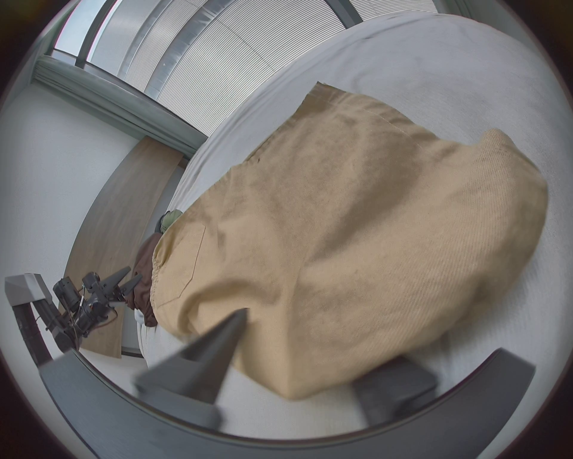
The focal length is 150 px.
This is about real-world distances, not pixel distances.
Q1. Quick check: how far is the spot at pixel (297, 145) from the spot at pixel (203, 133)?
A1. 1.349 meters.

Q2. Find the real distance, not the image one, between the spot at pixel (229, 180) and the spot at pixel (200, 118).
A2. 1.252 meters.

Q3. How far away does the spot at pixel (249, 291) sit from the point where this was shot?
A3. 0.112 meters.

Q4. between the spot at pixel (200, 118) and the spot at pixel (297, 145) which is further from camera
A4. The spot at pixel (200, 118).

